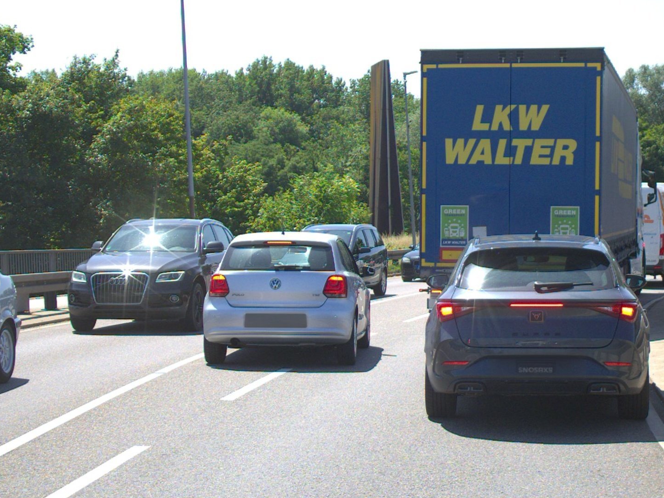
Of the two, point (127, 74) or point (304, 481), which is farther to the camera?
point (127, 74)

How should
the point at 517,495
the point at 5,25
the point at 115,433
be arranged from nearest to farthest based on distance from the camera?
the point at 517,495 → the point at 115,433 → the point at 5,25

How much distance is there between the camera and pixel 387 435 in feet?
37.3

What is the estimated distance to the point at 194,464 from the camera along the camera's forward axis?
10155 mm

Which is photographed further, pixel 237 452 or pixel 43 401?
pixel 43 401

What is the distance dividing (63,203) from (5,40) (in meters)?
6.61

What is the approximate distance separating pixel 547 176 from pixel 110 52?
2777 cm

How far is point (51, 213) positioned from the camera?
140ft

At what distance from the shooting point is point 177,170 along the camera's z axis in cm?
4500

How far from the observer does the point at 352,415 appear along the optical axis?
1271 cm

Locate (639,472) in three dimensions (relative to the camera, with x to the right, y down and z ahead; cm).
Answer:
(191, 138, 977)

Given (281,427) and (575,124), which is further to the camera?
(575,124)

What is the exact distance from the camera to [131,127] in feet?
143

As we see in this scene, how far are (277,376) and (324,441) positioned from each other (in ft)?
15.7

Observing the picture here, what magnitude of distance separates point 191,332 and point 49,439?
11.3 meters

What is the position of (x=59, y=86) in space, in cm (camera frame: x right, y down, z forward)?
(-795, -471, 4636)

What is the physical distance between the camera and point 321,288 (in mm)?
16690

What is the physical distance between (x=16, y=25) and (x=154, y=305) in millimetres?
26314

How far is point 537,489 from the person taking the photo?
9118 millimetres

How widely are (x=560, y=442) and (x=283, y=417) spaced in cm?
241

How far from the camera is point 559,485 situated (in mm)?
9314

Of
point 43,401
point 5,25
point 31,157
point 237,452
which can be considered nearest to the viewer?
point 237,452

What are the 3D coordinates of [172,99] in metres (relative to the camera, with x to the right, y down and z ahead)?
(-4.86, -4.53, 48.37)
